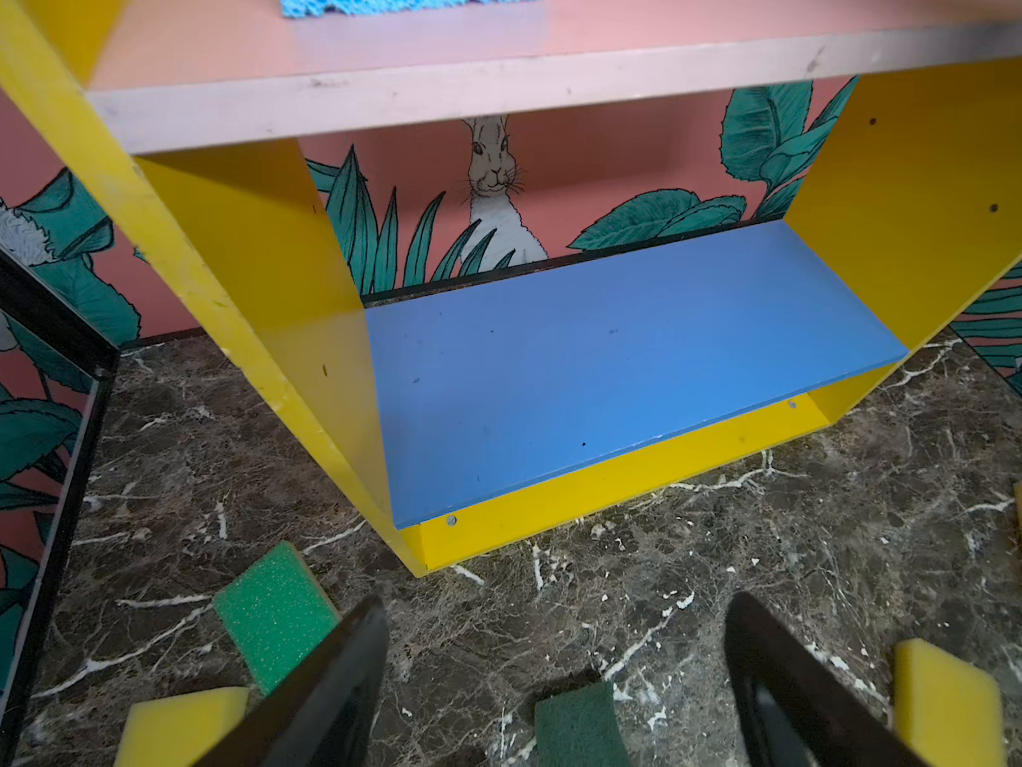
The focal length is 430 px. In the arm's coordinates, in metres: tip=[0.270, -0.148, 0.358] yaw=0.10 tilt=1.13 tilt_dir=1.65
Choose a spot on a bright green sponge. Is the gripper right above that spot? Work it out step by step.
Bright green sponge: pixel (278, 611)
Spot straight below the gripper: (528, 702)
Gap right in the picture: about -0.221 m
Gap up in the picture: about 0.061 m
Picture right, in the arm's axes = (cos(yaw), sin(yaw)) = (cos(0.10), sin(0.10)) = (0.995, 0.100)
Picture up, in the arm's axes = (-sin(yaw), cos(yaw)) = (-0.100, 0.995)
Move = gap right * picture right + gap up * picture up = -0.221 * (0.995, 0.100) + 0.061 * (-0.100, 0.995) = (-0.226, 0.039) m
Goal = tip + move = (0.270, -0.148) + (-0.226, 0.039) = (0.044, -0.109) m
Distance to move = sqrt((-0.226)^2 + 0.039^2) = 0.229 m
Lined up (within 0.02 m)? 0.229 >= 0.02, so no
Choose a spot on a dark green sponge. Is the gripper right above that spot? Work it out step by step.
Dark green sponge: pixel (575, 717)
Spot straight below the gripper: (528, 702)
Gap right in the picture: about 0.038 m
Gap up in the picture: about -0.011 m
Picture right, in the arm's axes = (cos(yaw), sin(yaw)) = (cos(0.10), sin(0.10)) = (0.995, 0.100)
Picture up, in the arm's axes = (-sin(yaw), cos(yaw)) = (-0.100, 0.995)
Move = gap right * picture right + gap up * picture up = 0.038 * (0.995, 0.100) + (-0.011) * (-0.100, 0.995) = (0.039, -0.007) m
Goal = tip + move = (0.270, -0.148) + (0.039, -0.007) = (0.309, -0.155) m
Distance to move = sqrt(0.039^2 + (-0.007)^2) = 0.040 m
Lined up (within 0.02 m)? 0.040 >= 0.02, so no
